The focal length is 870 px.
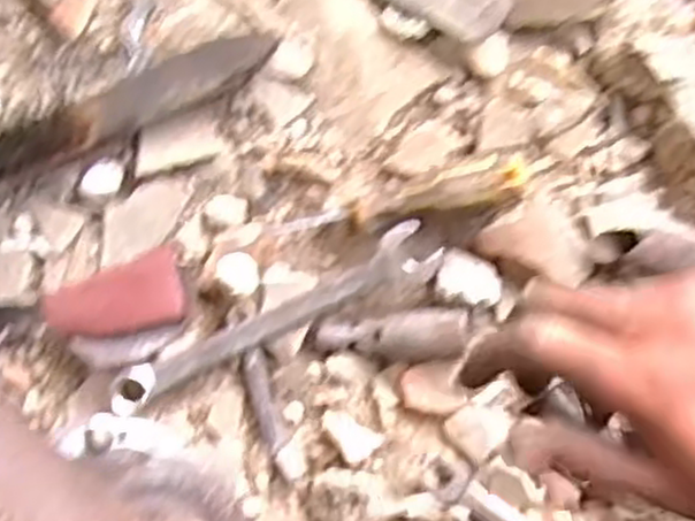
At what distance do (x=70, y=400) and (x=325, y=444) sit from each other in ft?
0.522

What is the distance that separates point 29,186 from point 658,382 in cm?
38.4

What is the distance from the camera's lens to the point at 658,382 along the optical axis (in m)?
0.321

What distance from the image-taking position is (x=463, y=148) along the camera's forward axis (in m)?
0.520

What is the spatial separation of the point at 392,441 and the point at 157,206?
0.202 m

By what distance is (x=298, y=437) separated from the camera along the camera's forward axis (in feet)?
1.745

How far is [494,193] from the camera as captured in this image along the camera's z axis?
0.497 meters

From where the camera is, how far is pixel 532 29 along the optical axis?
1.681 ft

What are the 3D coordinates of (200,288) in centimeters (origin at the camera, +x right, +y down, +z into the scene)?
(-9.0, 1.7, 52.7)

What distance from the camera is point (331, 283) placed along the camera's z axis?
51.1cm

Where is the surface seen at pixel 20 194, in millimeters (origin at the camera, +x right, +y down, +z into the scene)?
(-206, -41, 530)

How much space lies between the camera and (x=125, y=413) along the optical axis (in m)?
0.509

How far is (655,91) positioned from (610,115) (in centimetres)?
2.8

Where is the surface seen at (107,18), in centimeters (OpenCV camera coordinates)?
(-15.0, -15.1, 53.0)

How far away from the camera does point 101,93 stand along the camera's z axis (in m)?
0.514

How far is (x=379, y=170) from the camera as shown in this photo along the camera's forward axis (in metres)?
0.523

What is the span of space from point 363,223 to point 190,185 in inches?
4.39

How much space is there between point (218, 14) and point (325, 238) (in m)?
0.154
